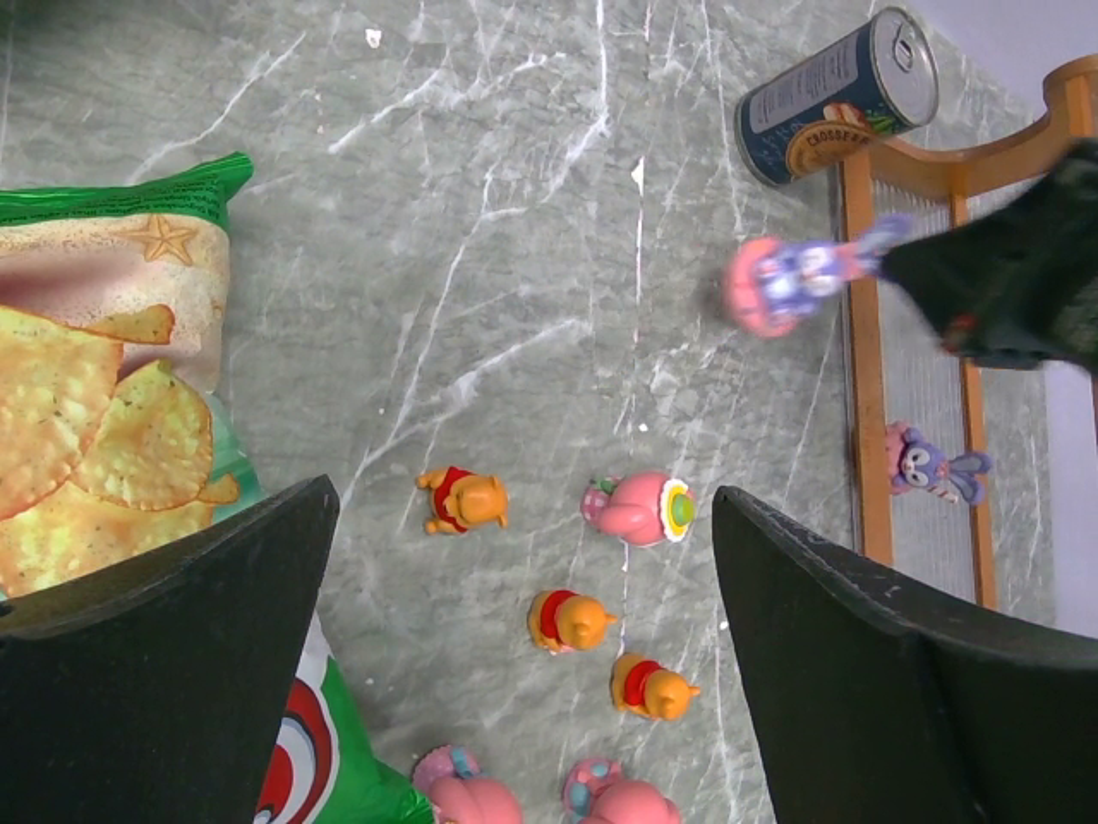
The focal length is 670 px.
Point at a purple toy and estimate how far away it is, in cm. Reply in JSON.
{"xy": [920, 464], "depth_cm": 51.3}
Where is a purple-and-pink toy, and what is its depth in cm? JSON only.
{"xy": [601, 797], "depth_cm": 34.0}
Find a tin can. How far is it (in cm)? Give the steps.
Position in the image: (867, 90)
Opposite edges: (816, 55), (856, 150)
Span in pixels = √((856 − 816)² + (150 − 55)²) = 103 px
True span ≈ 6.5 cm
Depth = focal length × true span / span in pixels = 670 × 6.5 / 103 = 42.3 cm
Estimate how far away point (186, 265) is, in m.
0.211
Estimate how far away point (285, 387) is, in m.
0.300
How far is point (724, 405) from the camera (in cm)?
45.3
